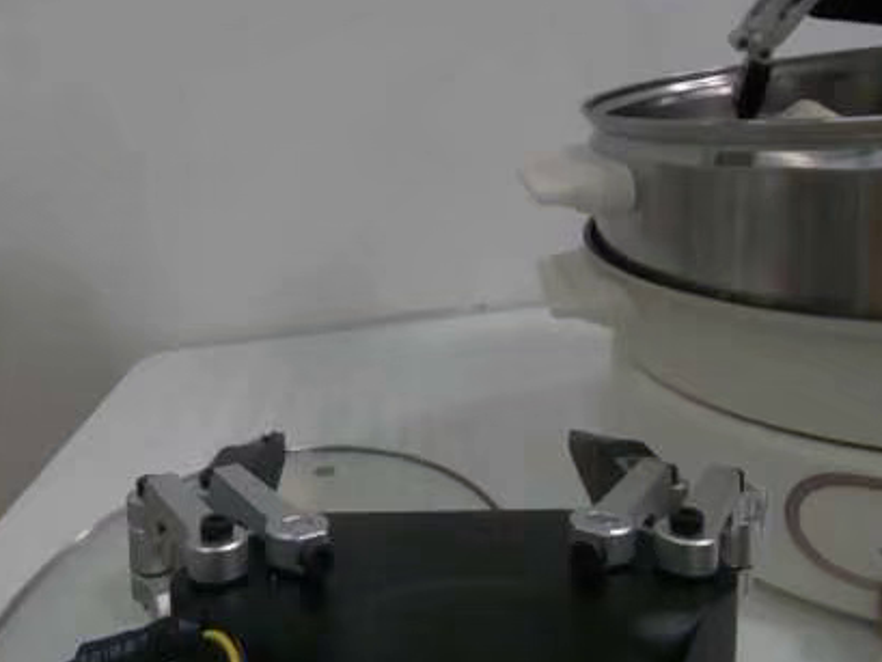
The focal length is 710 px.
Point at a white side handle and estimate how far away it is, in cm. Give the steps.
Pixel: (574, 180)
Edge pixels: (522, 180), (635, 180)
Apparent size = 635 - 522 = 113 px
Real size ~ 5.4 cm
Distance from the camera = focal length * real size / apparent size = 710 * 5.4 / 113 = 33.9 cm
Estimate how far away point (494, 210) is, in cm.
68.4
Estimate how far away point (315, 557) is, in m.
0.16
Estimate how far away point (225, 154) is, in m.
0.68
